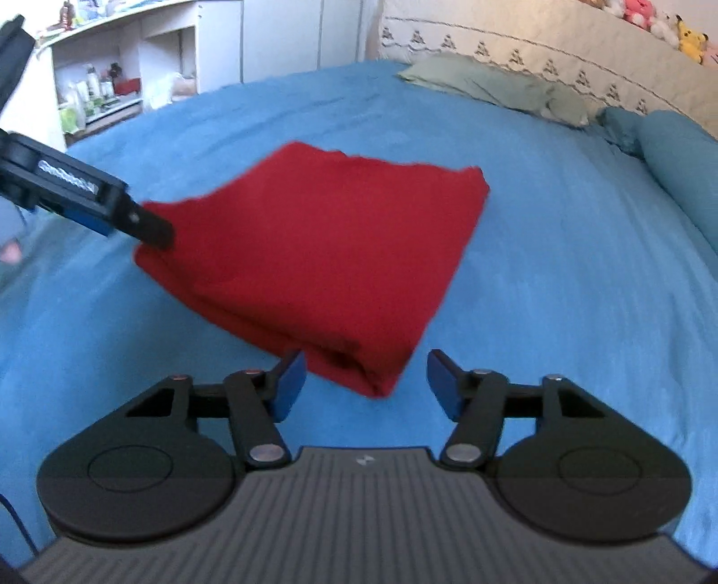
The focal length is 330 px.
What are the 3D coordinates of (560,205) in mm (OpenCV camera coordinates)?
(258, -103, 379)

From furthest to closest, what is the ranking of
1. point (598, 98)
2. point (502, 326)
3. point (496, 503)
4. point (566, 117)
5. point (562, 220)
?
point (598, 98)
point (566, 117)
point (562, 220)
point (502, 326)
point (496, 503)

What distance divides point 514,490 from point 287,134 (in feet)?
1.707

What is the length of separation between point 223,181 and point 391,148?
0.792ft

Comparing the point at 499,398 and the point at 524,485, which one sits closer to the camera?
the point at 524,485

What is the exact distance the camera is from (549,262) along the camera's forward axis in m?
0.279

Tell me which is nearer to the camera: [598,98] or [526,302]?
[526,302]

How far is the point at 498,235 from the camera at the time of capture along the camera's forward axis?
11.92 inches

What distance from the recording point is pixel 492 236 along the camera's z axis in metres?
0.300

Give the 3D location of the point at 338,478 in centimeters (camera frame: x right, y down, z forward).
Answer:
(-0.5, 3.4, 5.1)

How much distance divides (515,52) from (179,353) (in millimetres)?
1582

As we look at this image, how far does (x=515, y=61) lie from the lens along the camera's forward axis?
110.2 centimetres

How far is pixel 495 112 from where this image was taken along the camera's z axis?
0.813 metres

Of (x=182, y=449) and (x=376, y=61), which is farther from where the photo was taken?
(x=376, y=61)

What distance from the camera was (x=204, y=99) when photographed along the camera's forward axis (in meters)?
0.608

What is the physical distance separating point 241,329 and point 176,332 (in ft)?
0.151

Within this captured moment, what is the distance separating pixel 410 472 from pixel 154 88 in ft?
4.541

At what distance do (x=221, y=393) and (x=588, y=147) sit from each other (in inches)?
38.28

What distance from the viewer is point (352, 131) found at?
0.506 m

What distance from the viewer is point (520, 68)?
110.7cm

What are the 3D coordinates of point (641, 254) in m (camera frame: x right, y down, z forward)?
(0.347, -0.036, 0.312)

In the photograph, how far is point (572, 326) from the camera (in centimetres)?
21.8

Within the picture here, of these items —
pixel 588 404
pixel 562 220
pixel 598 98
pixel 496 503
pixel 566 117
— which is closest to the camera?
pixel 496 503
